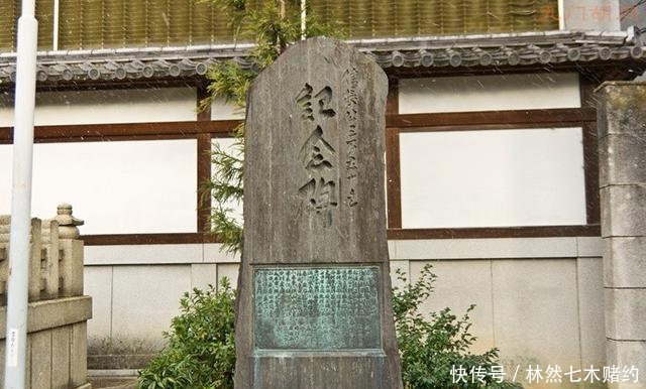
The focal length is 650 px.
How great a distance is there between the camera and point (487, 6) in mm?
10805

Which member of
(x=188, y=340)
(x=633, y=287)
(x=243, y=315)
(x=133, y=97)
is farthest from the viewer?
(x=133, y=97)

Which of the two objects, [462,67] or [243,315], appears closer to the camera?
[243,315]

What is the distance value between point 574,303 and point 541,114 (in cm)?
298

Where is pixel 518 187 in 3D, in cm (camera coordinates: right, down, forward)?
(304, -10, 1019)

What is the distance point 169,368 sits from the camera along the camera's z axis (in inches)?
283

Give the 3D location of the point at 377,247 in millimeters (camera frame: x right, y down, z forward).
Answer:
(516, 507, 6258)

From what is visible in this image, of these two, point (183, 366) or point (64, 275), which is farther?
point (64, 275)

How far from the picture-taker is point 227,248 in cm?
988

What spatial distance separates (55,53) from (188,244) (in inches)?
156

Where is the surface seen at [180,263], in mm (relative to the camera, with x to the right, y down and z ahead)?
(-2257, 1093, 10344)

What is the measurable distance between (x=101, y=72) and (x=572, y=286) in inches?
313

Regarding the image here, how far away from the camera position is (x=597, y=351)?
10008 millimetres

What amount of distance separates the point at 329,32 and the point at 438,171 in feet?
10.4

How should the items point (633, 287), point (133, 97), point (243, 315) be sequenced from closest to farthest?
1. point (243, 315)
2. point (633, 287)
3. point (133, 97)

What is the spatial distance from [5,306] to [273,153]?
3.46 metres

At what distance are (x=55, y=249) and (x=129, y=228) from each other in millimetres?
2208

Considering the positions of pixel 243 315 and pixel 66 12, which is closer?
pixel 243 315

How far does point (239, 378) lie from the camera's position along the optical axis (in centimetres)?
620

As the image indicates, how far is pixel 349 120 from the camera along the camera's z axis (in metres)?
6.34

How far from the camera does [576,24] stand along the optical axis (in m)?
10.9

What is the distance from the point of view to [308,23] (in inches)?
318

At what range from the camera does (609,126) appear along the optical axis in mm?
9258
